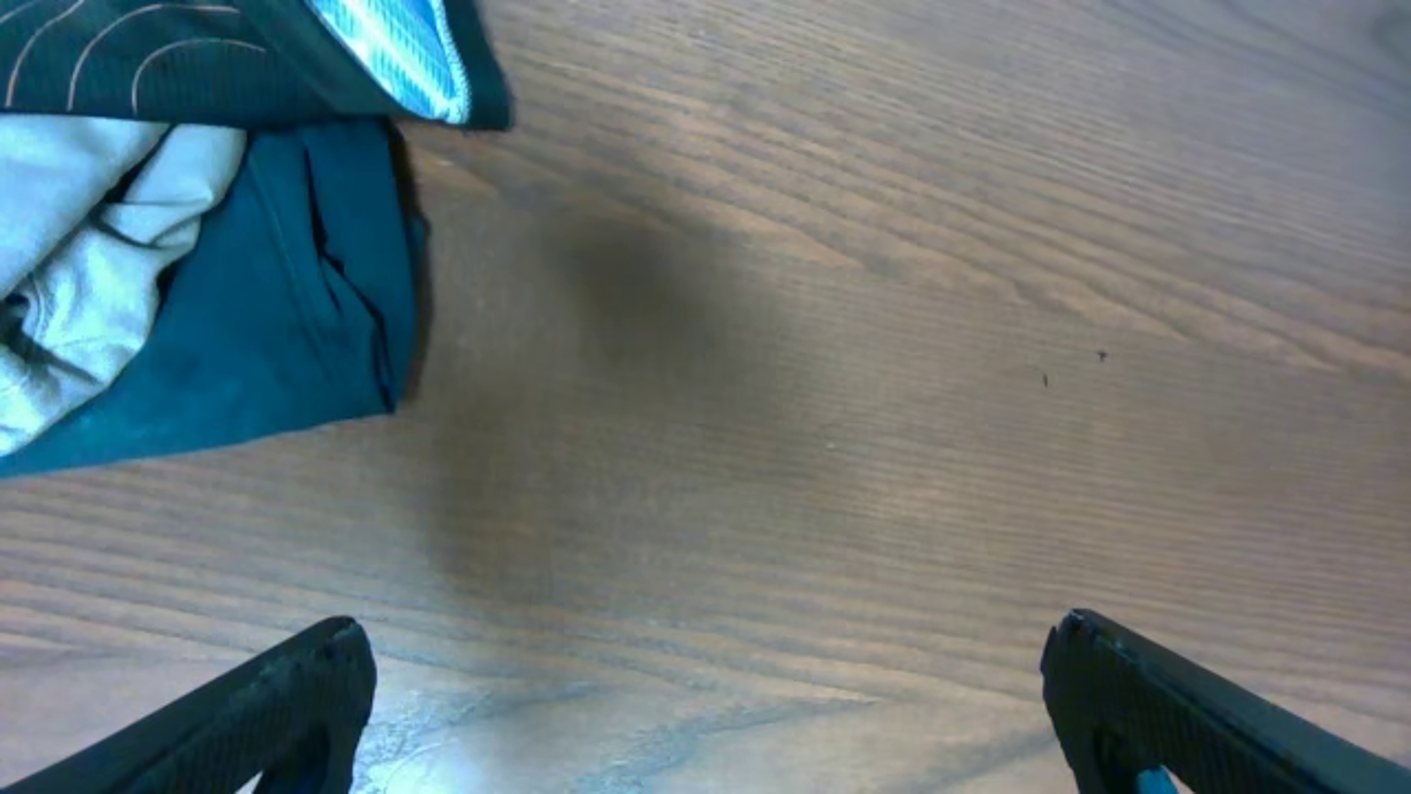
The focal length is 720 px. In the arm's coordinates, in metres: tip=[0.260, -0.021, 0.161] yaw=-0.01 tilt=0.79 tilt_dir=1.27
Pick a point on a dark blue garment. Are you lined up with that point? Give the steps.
Dark blue garment: pixel (276, 353)
Going straight down, the gripper lands at: (573, 626)
Offset right in the picture: about -0.098 m
Offset up in the picture: about 0.079 m
Picture right, in the arm's axes = (cos(yaw), sin(yaw)) = (cos(-0.01), sin(-0.01)) = (1.000, -0.010)
Picture up, in the arm's axes = (-sin(yaw), cos(yaw)) = (0.010, 1.000)
Move = offset right * picture right + offset up * picture up = -0.098 * (1.000, -0.010) + 0.079 * (0.010, 1.000) = (-0.097, 0.080) m
Target = tip + move = (0.260, -0.021) + (-0.097, 0.080) = (0.163, 0.059) m
Distance to move = sqrt((-0.097)^2 + 0.080^2) = 0.126 m
Lined up (within 0.02 m)? 0.126 >= 0.02, so no
